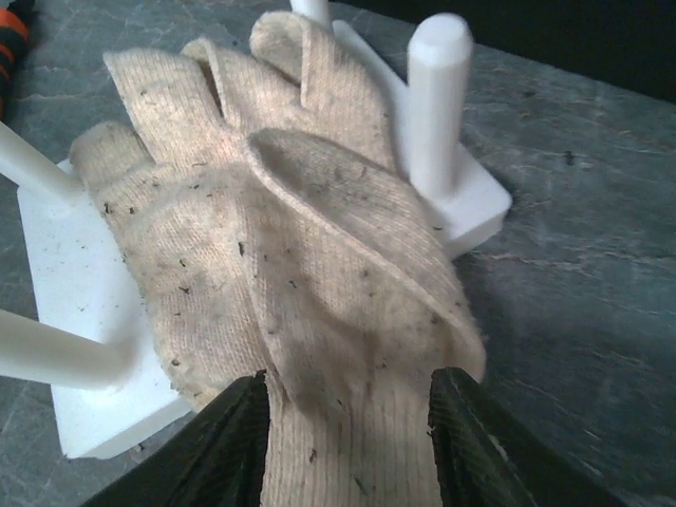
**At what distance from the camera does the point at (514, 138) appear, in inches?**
6.1 inches from the camera.

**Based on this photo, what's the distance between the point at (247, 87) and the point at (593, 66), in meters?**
That's roughly 0.130 meters.

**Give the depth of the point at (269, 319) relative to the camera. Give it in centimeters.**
Close to 11.5 centimeters.

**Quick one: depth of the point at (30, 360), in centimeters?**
I'd say 9.7 centimeters.

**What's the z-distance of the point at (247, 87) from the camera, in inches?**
It's roughly 5.9 inches from the lens.

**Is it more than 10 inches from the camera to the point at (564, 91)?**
no

